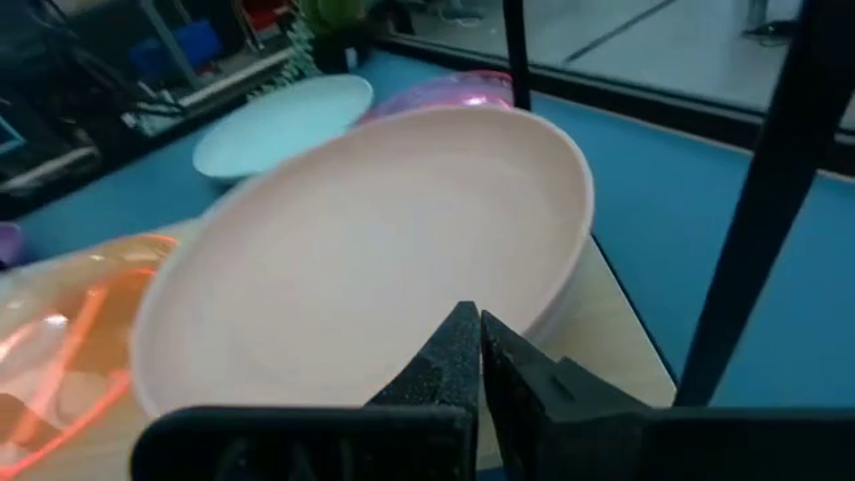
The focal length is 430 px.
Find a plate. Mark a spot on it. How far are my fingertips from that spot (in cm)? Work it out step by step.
Where the fingertips would meet: at (470, 316), depth ≈ 10.9 cm
Plate: at (429, 213), depth ≈ 23.6 cm
Ahead = object depth - fingertip depth = 23.6 - 10.9 = 12.7 cm
Right of the fingertips ≈ -1.0 cm
Down from the fingertips ≈ -3.5 cm
Distance = √(ahead² + right² + down²) = √(12.7² + (-1.0)² + (-3.5)²) = 13.2 cm
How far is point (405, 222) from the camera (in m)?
0.238
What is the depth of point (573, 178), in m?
0.181
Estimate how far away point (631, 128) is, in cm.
33.1
